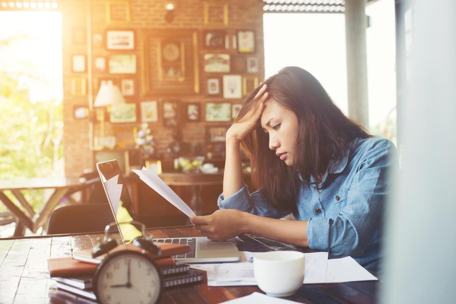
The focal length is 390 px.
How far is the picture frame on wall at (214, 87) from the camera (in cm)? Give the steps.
Endpoints: (213, 78), (213, 94)
Actual size ≈ 27.5 cm
Size in the image = 94 - 78 = 16 px
Depth = focal length × actual size / size in the image = 390 × 27.5 / 16 = 670.3 cm
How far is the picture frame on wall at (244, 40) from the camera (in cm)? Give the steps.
Endpoints: (246, 30), (246, 52)
Actual size ≈ 36.8 cm
Size in the image = 52 - 30 = 22 px
Depth = focal length × actual size / size in the image = 390 × 36.8 / 22 = 652.4 cm
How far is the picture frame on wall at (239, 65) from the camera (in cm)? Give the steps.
Endpoints: (238, 56), (238, 73)
Actual size ≈ 27.1 cm
Size in the image = 73 - 56 = 17 px
Depth = focal length × actual size / size in the image = 390 × 27.1 / 17 = 621.7 cm
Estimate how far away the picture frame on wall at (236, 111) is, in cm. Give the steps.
Endpoints: (235, 103), (235, 119)
Actual size ≈ 25.4 cm
Size in the image = 119 - 103 = 16 px
Depth = focal length × actual size / size in the image = 390 × 25.4 / 16 = 619.1 cm
